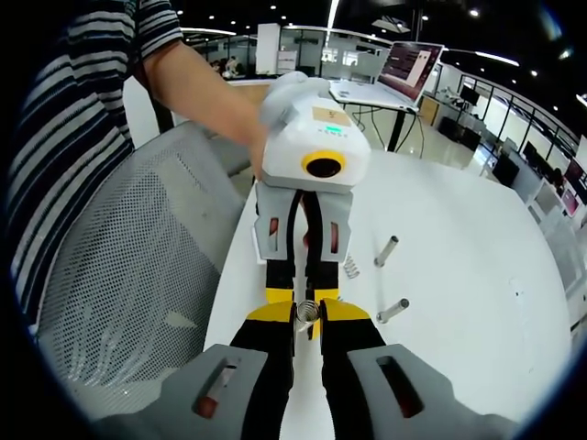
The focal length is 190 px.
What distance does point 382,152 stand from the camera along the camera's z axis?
0.522m

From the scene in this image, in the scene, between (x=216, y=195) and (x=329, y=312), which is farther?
(x=216, y=195)

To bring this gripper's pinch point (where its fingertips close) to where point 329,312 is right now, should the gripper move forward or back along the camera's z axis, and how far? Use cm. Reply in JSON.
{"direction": "back", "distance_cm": 3.5}

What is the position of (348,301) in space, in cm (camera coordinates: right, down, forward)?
(5.9, 10.6, 22.3)

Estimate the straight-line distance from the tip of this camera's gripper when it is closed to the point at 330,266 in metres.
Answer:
0.040

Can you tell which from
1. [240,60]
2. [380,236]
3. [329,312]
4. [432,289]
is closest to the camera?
[329,312]

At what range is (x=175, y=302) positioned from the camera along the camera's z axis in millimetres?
180

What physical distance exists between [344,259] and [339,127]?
0.104m

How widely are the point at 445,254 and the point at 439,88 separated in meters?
5.575

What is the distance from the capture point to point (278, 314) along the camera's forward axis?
91 mm

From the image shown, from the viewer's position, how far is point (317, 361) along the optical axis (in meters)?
0.168

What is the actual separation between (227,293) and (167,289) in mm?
78

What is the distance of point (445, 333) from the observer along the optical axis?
17.9 cm

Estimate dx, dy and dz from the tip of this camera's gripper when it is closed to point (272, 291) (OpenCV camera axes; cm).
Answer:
(-2.6, -0.5, 1.4)

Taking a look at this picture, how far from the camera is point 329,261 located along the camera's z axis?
0.154m

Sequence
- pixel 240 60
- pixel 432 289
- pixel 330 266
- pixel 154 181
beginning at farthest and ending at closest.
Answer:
1. pixel 240 60
2. pixel 432 289
3. pixel 154 181
4. pixel 330 266

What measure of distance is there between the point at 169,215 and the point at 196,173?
7.5 cm

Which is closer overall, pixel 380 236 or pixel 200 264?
pixel 200 264

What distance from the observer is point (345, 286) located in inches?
9.32

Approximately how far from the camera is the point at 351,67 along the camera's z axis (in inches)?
143.83

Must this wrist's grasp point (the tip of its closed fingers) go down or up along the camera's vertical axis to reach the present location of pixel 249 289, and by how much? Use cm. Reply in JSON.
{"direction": "down", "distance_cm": 3.0}

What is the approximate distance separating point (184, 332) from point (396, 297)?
280mm

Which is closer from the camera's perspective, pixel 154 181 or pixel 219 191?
pixel 154 181

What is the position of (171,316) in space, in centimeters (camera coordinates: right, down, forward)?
(-15.4, 11.8, 16.7)

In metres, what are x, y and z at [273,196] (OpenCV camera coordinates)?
(-0.022, -0.016, 0.152)

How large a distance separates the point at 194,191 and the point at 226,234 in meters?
0.086

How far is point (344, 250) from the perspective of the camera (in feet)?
0.520
